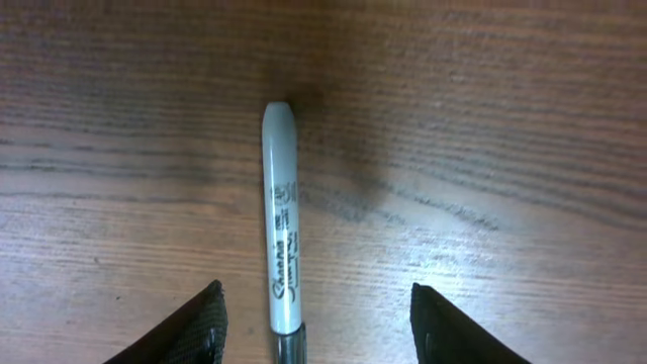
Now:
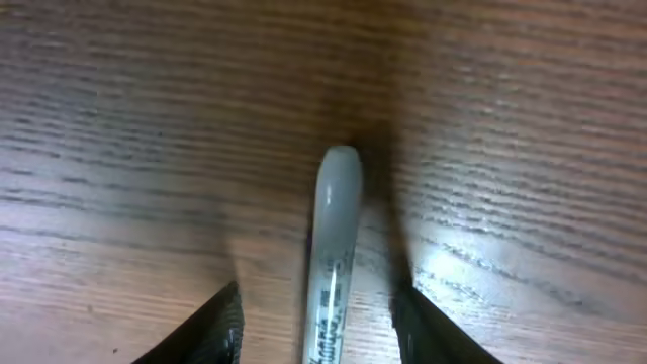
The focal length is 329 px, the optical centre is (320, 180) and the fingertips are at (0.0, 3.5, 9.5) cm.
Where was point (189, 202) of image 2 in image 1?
[171, 159]
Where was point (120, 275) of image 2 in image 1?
[120, 227]
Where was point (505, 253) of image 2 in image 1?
[417, 182]
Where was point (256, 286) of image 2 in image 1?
[229, 227]
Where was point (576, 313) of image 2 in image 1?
[481, 230]
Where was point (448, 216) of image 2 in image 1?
[368, 155]
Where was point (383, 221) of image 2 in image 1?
[319, 162]
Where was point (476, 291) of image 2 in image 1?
[402, 218]
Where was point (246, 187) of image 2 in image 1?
[213, 143]
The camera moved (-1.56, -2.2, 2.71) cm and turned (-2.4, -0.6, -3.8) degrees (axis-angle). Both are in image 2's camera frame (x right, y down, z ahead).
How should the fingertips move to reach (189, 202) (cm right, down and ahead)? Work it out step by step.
Same point in image 1: (171, 159)
Lens distortion: small
Without the rotation = (171, 159) rotated by (2.4, 0.6, 3.8) degrees = (177, 136)
Parallax in y = 136 - 202 = -66 px
Pixels from centre = 136 - 180 = -44 px
Depth = (focal length * move down - pixels from centre * move ahead) / parallax = (329 * (-2.2) - (-44) * 2.71) / (-66) = (-723.8 - (-119.24)) / (-66) = -604.56 / (-66) = 9.2 cm
Right of the camera = (x - centre x) * depth / focal length = (189 - 320) * 9.2 / 329 = -3.7 cm
Down from the camera = (y - centre y) * depth / focal length = (202 - 180) * 9.2 / 329 = 0.6 cm
Offset = (right, down, depth) - fingertips = (-3.7, 0.6, 9.2) - (0.0, 3.5, 9.5) = (-3.7, -2.9, -0.3) cm
Between the fingers? no
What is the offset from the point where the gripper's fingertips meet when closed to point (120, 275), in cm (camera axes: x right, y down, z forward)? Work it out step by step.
Same point in image 1: (120, 227)
Lens distortion: small
Without the rotation = (120, 227) rotated by (2.4, 0.6, 3.8) degrees = (123, 200)
Parallax in y = 200 - 275 = -75 px
Pixels from centre = 200 - 180 = 20 px
Depth = (focal length * move down - pixels from centre * move ahead) / parallax = (329 * (-2.2) - 20 * 2.71) / (-75) = (-723.8 - 54.2) / (-75) = -778 / (-75) = 10.4 cm
Right of the camera = (x - centre x) * depth / focal length = (120 - 320) * 10.4 / 329 = -6.3 cm
Down from the camera = (y - centre y) * depth / focal length = (275 - 180) * 10.4 / 329 = 3.0 cm
Offset = (right, down, depth) - fingertips = (-6.3, 3.0, 10.4) - (0.0, 3.5, 9.5) = (-6.3, -0.5, 0.9) cm
Between the fingers? no
